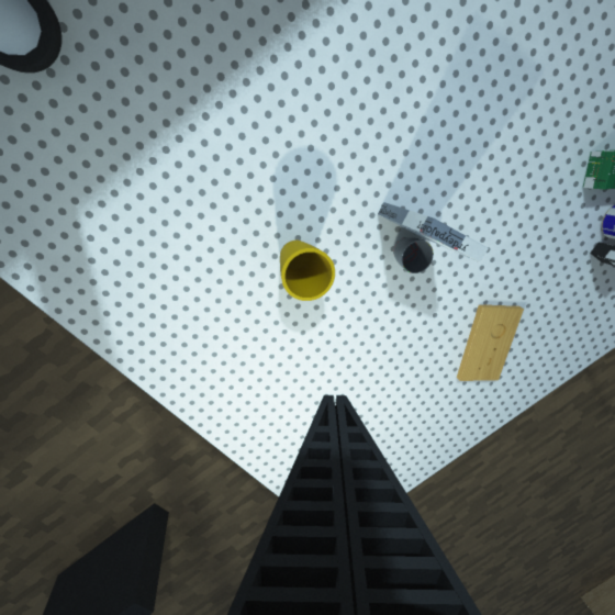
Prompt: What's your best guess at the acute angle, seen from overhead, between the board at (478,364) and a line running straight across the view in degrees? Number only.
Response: 83

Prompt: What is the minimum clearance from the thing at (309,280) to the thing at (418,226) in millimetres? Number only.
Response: 107

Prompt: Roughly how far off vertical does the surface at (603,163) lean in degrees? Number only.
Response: 0

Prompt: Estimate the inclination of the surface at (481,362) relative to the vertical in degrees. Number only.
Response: 89

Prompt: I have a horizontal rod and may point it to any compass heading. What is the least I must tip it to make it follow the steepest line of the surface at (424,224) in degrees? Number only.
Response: 89

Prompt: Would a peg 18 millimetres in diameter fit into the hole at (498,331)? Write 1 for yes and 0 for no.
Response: 1

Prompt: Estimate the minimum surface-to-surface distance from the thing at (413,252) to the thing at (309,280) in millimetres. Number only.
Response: 120

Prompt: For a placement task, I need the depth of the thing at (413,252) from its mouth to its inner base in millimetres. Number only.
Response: 45

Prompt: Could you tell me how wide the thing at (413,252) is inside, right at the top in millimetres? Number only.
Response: 50

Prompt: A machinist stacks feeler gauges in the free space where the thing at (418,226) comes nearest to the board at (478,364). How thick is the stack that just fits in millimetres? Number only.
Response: 186

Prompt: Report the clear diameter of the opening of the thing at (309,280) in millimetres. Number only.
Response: 64

